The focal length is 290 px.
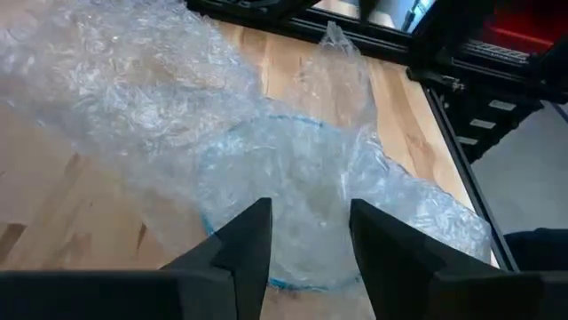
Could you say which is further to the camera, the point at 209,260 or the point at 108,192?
the point at 108,192

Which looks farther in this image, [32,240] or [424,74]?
[424,74]

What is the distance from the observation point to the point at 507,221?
25.3 centimetres

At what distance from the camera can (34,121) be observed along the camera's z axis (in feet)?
0.641

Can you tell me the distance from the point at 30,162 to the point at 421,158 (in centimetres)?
29.3

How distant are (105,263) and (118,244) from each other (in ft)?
0.038

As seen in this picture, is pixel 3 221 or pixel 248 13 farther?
pixel 248 13

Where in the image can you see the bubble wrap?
(159, 98)

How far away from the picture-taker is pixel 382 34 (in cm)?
36.3

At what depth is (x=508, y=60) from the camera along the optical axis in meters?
0.389

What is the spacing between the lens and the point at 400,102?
30.5 cm

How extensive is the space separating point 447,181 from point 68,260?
278 mm

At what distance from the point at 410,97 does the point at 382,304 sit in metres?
0.285

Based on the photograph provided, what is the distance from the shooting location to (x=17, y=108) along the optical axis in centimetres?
19.7

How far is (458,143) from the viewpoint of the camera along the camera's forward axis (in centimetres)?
28.7

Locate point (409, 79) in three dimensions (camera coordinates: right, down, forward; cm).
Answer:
(14.6, -10.0, 34.0)

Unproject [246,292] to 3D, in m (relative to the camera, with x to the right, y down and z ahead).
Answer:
(-0.009, 0.029, 0.065)

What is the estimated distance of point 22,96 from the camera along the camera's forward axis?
20.2 cm
